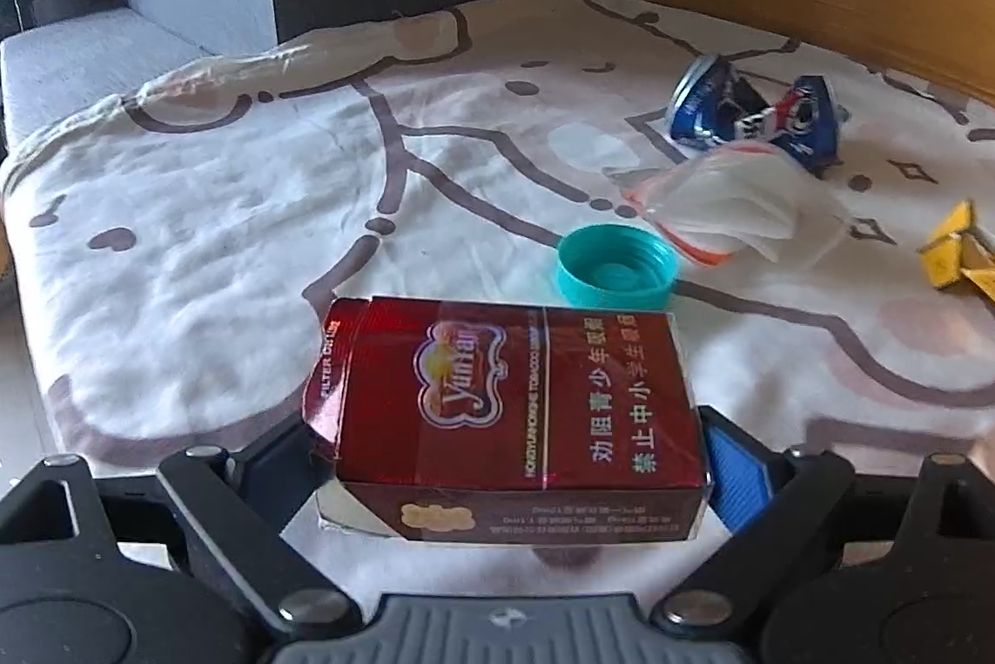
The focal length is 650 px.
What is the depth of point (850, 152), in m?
0.384
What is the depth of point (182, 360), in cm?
22.4
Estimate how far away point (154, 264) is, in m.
0.275
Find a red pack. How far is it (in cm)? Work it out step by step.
Pixel: (513, 410)
Endpoints: (303, 414), (701, 435)
Apparent span = sqrt((701 - 303)^2 + (435 - 414)^2) = 399 px
True span ≈ 7.9 cm
Distance from the camera = focal length * true span / apparent span = 650 * 7.9 / 399 = 12.9 cm
